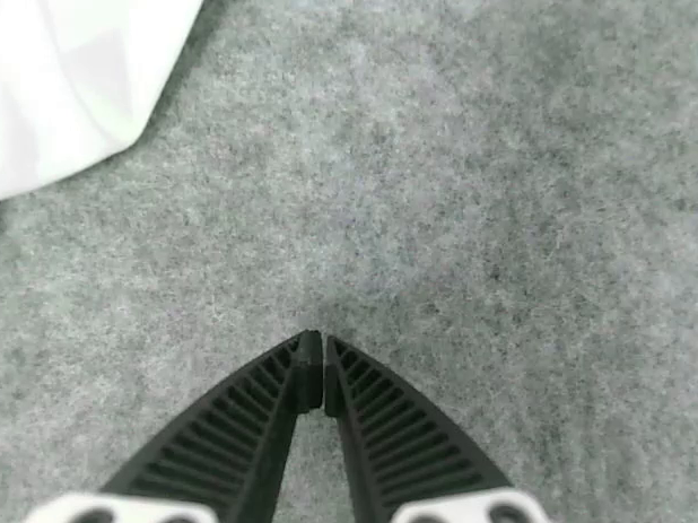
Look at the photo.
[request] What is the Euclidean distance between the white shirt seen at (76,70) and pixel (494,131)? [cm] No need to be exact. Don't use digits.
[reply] twelve centimetres
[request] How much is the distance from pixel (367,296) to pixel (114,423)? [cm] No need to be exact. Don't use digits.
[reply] seven centimetres
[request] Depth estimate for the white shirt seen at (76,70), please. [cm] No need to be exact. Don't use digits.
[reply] fourteen centimetres
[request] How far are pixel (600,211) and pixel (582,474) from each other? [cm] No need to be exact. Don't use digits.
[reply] seven centimetres
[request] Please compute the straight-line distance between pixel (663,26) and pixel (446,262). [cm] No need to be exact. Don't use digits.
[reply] nine centimetres
